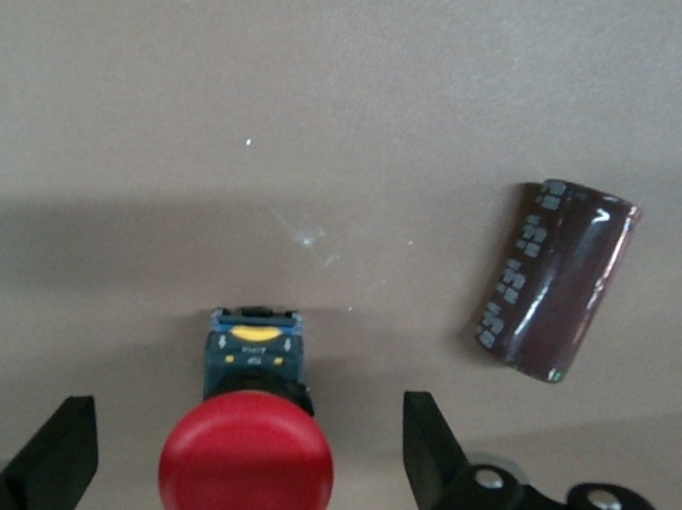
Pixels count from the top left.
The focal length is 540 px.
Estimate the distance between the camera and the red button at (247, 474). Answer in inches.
4.5 inches
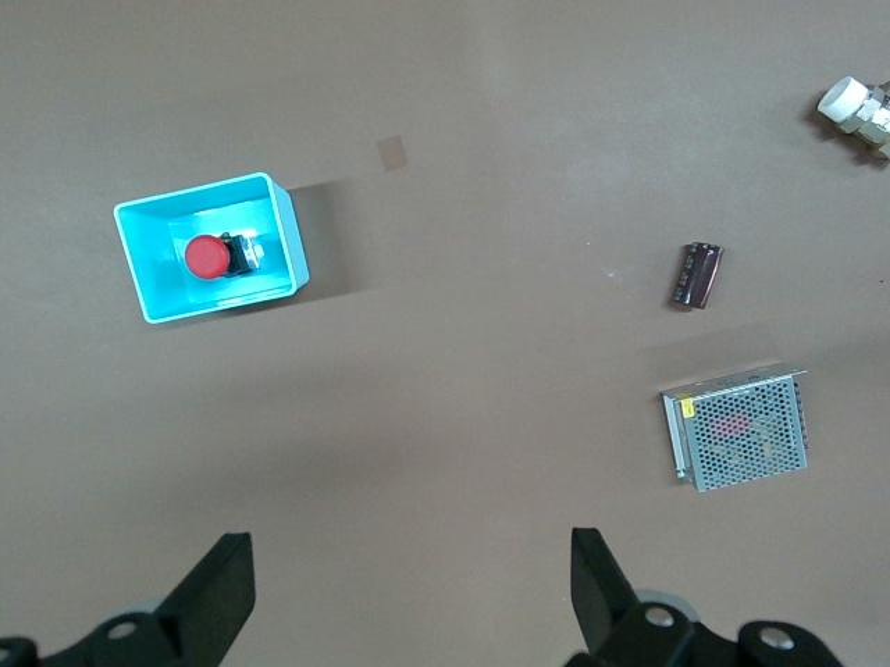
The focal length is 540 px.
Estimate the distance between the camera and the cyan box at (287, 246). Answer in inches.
18.7 inches
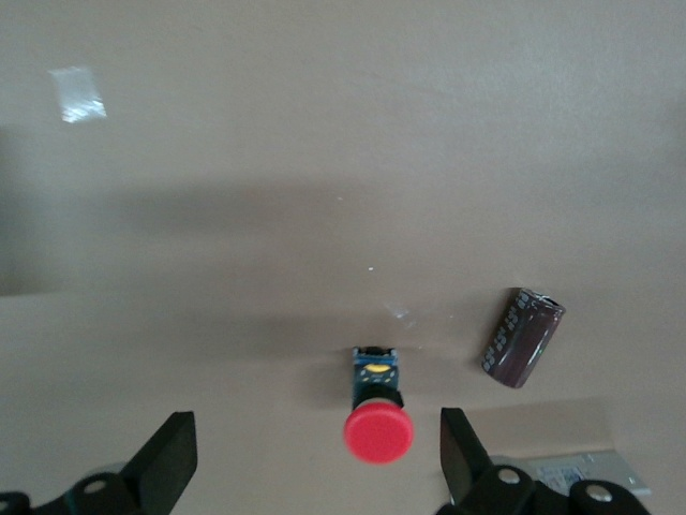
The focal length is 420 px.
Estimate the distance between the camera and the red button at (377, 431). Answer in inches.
8.9 inches
